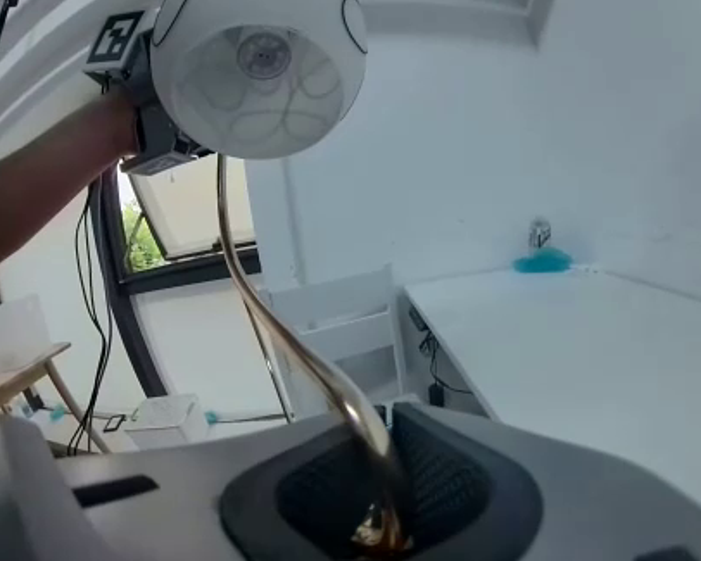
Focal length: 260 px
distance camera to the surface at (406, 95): 70.2 cm
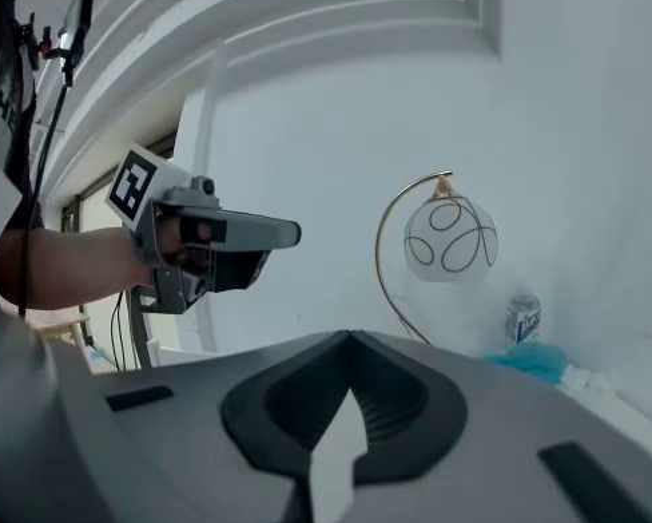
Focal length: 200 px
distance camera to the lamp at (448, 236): 20.6 cm
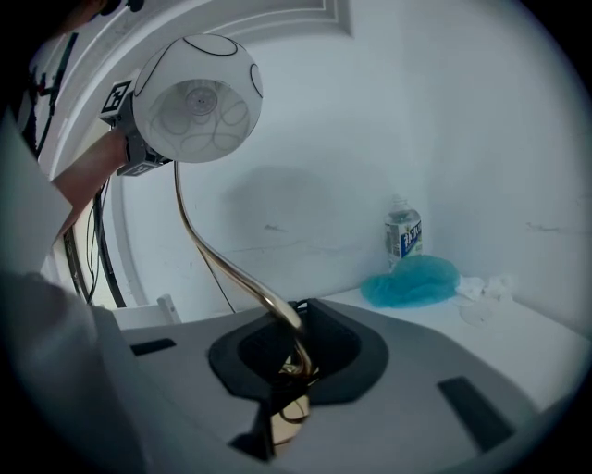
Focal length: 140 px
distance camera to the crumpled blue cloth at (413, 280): 21.5 cm
